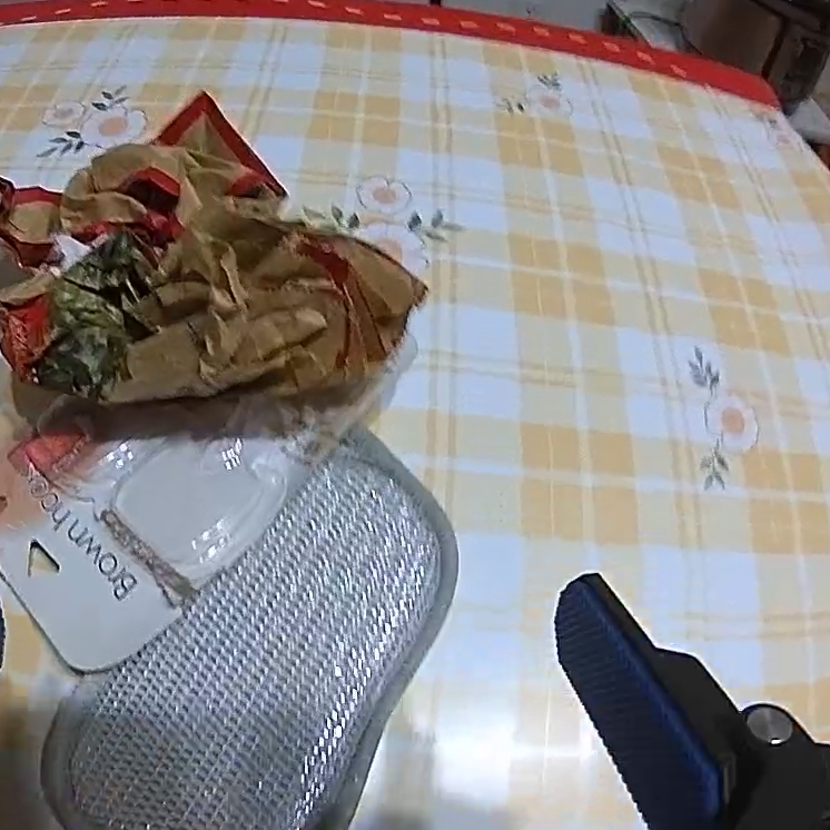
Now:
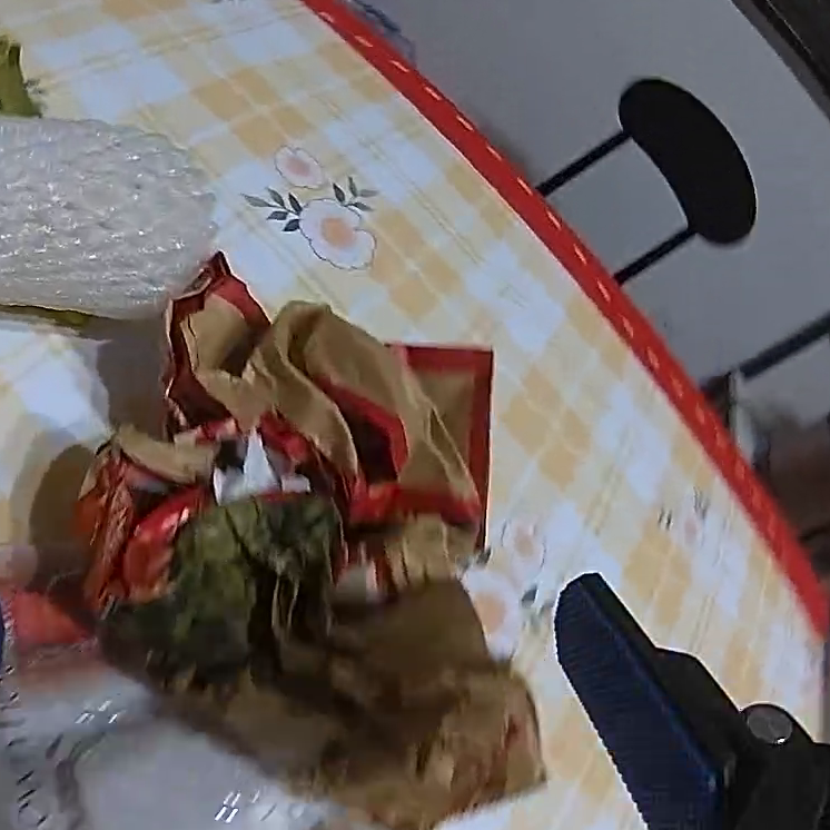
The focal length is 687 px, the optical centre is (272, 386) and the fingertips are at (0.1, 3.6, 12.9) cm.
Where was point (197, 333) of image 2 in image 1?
[25, 229]
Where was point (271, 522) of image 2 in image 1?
[95, 265]
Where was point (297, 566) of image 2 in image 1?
[122, 273]
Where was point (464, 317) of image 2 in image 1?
[237, 103]
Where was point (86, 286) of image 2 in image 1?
out of view
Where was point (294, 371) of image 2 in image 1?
[84, 197]
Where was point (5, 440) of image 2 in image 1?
out of view
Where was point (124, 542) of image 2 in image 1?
[25, 339]
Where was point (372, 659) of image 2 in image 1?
[188, 280]
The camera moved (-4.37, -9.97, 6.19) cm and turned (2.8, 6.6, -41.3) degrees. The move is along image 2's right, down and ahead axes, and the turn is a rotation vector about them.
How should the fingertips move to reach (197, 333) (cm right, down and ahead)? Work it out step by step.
Match in image 1: (25, 229)
Lens distortion: too large to triangulate
Depth by eye ≈ 18.3 cm
Right of the camera = (x - centre x) · depth / focal length = (197 - 272) · 18.3 / 687 = -2.0 cm
Down from the camera = (y - centre y) · depth / focal length = (333 - 386) · 18.3 / 687 = -1.4 cm
From the fingertips = (right, down, depth) - fingertips = (-2.0, -1.4, 18.3) - (0.1, 3.6, 12.9) = (-2.1, -5.0, 5.4) cm
Between the fingers? no
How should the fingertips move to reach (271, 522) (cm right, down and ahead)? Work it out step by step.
Match in image 1: (95, 265)
Lens distortion: small
Without the rotation = (95, 265) rotated by (-2.8, -6.6, 41.3) degrees = (133, 178)
Parallax in y = 178 - 522 = -344 px
Pixels from centre = 178 - 386 = -208 px
Depth = (focal length · move down - pixels from centre · move ahead) / parallax = (687 · (-9.97) - (-208) · 6.19) / (-344) = (-6849.39 - (-1287.52)) / (-344) = -5561.87 / (-344) = 16.2 cm
Right of the camera = (x - centre x) · depth / focal length = (271 - 272) · 16.2 / 687 = 0.0 cm
Down from the camera = (y - centre y) · depth / focal length = (522 - 386) · 16.2 / 687 = 3.2 cm
From the fingertips = (right, down, depth) - fingertips = (0.0, 3.2, 16.2) - (0.1, 3.6, 12.9) = (-0.1, -0.4, 3.3) cm
Between the fingers? no
